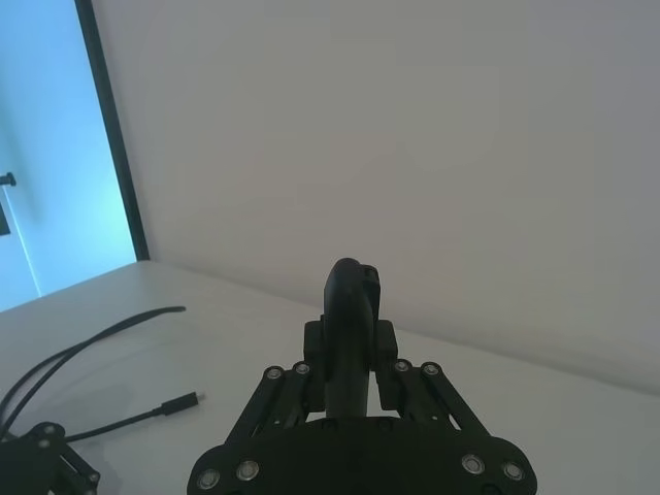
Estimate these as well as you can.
lens-to-spot at pixel <216, 472> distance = 98 mm.
depth offset the spot at pixel <435, 137> relative to the spot at pixel <272, 398> = 248 mm.
the spot at pixel <632, 325> camera range = 336 mm.
